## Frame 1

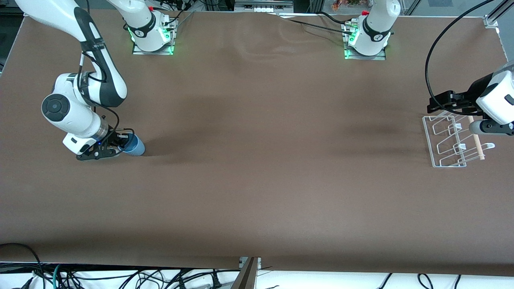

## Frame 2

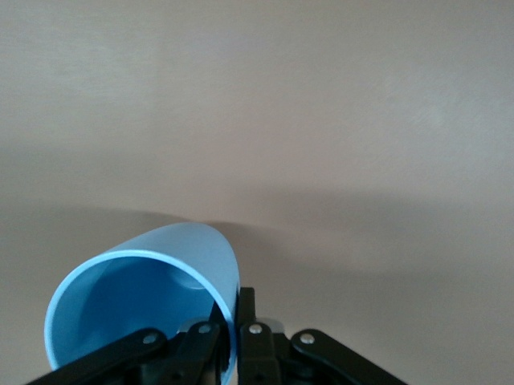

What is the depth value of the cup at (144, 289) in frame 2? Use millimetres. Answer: 200 mm
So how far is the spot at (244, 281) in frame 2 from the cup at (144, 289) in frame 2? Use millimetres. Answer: 81 mm
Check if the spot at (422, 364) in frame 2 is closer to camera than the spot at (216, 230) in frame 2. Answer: no
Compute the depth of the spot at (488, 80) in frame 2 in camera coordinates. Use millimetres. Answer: 227 mm
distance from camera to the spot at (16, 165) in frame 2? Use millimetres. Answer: 228 mm
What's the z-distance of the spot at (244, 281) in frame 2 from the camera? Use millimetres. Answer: 251 mm
